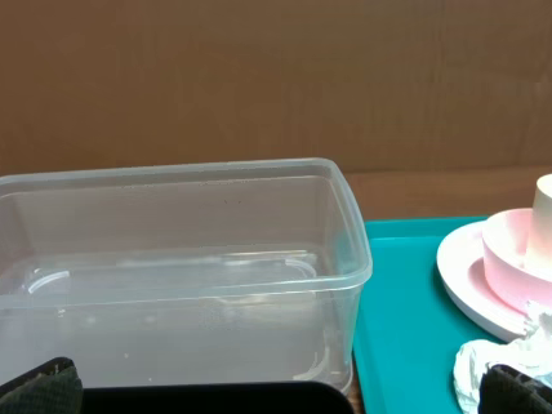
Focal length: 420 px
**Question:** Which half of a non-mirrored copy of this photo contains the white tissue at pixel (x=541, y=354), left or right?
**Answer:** Right.

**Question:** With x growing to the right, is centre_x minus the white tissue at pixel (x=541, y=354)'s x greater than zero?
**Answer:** No.

